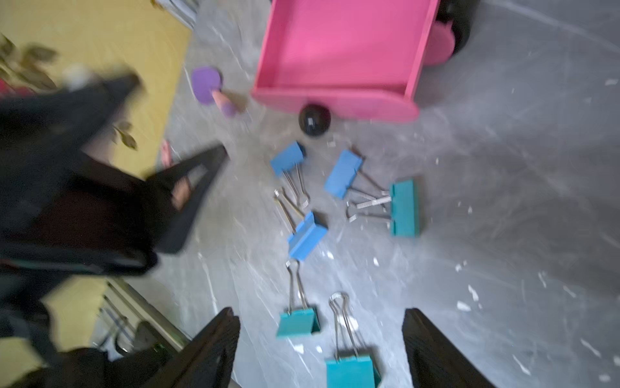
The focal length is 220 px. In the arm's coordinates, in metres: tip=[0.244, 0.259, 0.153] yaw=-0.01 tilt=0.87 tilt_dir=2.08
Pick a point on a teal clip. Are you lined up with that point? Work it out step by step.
Teal clip: pixel (298, 321)
Going straight down, the gripper lands at: (393, 285)
Offset right in the image ≈ -0.107 m
Offset up in the image ≈ -0.041 m
Image right, in the arm's axes = (cos(yaw), sin(yaw)) = (cos(-0.01), sin(-0.01)) = (1.000, -0.010)
Image up, in the arm's axes = (-sin(yaw), cos(yaw)) = (0.010, 1.000)
Move = offset right * image right + offset up * image up = -0.107 * (1.000, -0.010) + (-0.041) * (0.010, 1.000) = (-0.107, -0.040) m
New position = tip + move = (0.244, 0.259) + (-0.107, -0.040) = (0.137, 0.219) m
Length of the move = sqrt((-0.107)^2 + (-0.040)^2) = 0.114 m
Lined up (within 0.02 m)? 0.114 >= 0.02, so no
